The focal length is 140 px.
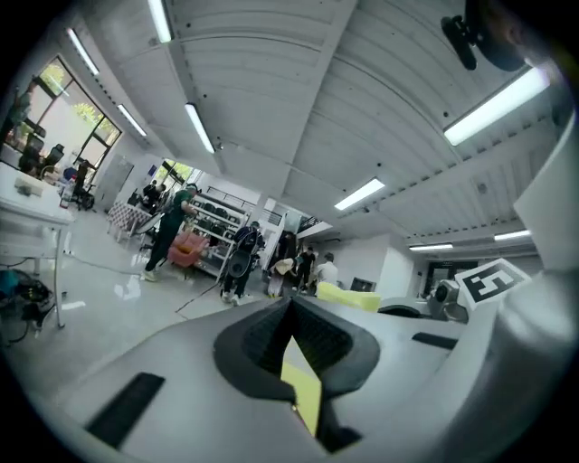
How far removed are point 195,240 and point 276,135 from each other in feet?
8.823

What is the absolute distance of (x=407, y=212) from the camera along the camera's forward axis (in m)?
2.359

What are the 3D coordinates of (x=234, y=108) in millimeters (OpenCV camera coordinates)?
(-841, -1898, 1614)

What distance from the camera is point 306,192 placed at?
3.414m

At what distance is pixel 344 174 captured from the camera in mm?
2291

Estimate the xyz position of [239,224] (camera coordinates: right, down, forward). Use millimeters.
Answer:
(-1185, -143, 3144)

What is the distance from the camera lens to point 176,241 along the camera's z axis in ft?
7.681

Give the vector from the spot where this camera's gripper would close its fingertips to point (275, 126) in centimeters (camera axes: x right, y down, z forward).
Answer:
(-21.4, -166.4, 167.8)

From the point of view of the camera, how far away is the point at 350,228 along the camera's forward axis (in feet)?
13.773

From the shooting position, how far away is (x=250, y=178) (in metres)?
3.699

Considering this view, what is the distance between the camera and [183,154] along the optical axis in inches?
127.65

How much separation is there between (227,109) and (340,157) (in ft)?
6.547

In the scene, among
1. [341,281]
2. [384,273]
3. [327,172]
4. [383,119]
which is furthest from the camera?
[341,281]

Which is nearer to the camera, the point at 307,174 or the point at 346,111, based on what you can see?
the point at 346,111

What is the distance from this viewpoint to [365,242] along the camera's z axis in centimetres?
419.2

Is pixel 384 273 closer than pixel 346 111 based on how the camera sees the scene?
No

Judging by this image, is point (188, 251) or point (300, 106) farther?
point (188, 251)

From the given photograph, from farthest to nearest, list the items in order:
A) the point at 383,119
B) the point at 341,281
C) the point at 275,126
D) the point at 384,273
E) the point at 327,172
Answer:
the point at 341,281, the point at 384,273, the point at 327,172, the point at 275,126, the point at 383,119

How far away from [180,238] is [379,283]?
4.904 metres

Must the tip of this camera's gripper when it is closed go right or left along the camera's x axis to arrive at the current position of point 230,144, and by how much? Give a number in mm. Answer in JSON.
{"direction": "left", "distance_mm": 1182}

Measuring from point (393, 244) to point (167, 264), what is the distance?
564.2cm

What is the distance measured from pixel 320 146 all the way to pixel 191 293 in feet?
10.245

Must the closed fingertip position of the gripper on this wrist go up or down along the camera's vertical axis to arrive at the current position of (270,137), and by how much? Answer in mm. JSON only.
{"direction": "up", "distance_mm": 1642}

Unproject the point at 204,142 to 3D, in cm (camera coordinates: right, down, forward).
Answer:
(-158.2, -166.9, 206.4)

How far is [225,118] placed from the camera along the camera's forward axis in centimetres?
183.0

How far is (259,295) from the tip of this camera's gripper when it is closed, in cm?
351.2

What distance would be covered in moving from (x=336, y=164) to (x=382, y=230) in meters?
2.618
